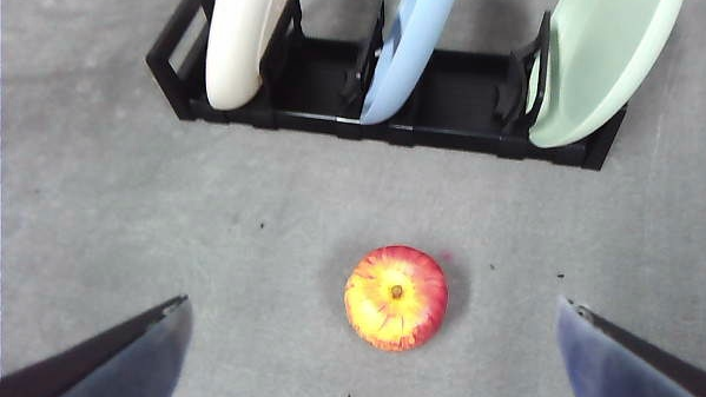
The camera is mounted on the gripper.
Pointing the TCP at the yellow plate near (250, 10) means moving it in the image up.
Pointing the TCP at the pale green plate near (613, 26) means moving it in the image up.
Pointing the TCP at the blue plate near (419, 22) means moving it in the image up.
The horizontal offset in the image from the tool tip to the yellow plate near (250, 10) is 3.8in to the left.
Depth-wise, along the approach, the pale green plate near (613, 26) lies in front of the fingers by 13.2in.
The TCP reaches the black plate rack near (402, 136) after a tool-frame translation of 0.6in to the right, 1.6in down and 14.2in forward.
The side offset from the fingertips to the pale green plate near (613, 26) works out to 7.2in to the right.
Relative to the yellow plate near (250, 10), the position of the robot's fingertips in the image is lower.
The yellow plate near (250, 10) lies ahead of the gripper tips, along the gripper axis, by 11.6in.
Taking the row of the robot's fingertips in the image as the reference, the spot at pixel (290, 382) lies below it.
